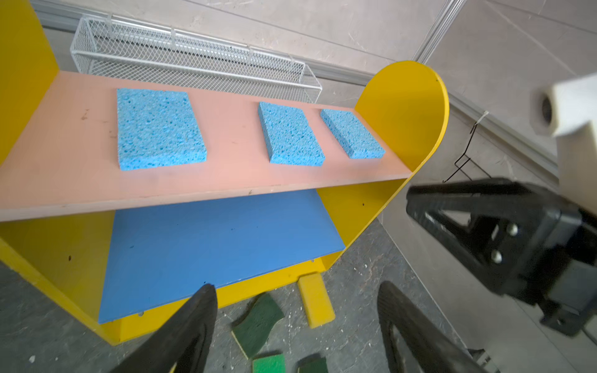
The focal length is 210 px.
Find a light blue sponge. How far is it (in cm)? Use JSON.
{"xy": [361, 146], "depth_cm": 34.5}
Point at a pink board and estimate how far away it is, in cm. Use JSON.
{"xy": [61, 174], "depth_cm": 17.5}
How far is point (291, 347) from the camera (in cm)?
48.8
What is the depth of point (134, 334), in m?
0.41
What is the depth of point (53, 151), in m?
0.19
